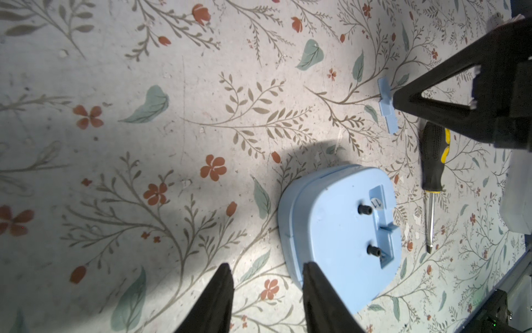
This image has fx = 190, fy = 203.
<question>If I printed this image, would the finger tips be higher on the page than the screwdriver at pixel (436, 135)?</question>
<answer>no</answer>
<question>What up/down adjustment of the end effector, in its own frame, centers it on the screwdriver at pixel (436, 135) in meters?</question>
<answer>up 0.021</answer>
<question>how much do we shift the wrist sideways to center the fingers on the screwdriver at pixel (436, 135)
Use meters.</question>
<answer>right 0.197</answer>
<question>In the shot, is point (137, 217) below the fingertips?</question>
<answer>no</answer>
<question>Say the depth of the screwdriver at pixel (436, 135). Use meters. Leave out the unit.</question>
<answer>0.213</answer>
